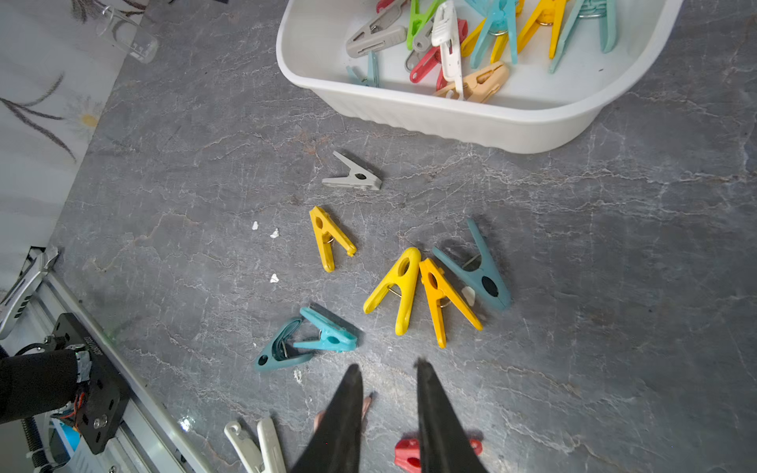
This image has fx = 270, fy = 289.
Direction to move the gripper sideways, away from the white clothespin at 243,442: right.
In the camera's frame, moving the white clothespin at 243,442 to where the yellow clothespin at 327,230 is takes 73 mm to the right, 170 mm up and 0 mm forward.
